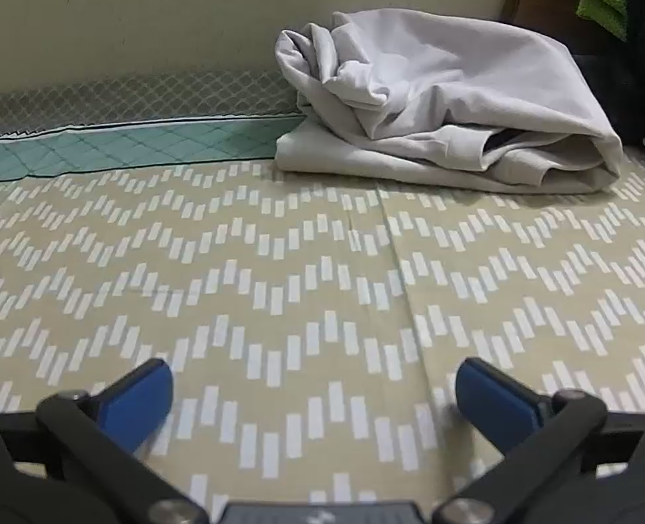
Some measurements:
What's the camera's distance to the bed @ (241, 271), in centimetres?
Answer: It's roughly 20.6 cm from the lens.
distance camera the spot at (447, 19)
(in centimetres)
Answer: The spot at (447, 19) sits about 29.7 cm away.
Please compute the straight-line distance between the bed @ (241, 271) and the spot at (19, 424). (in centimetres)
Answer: About 13.1 cm.
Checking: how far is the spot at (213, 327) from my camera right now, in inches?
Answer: 7.0 in or so.
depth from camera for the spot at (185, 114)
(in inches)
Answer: 14.8 in, roughly.
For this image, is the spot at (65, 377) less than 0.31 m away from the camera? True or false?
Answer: true
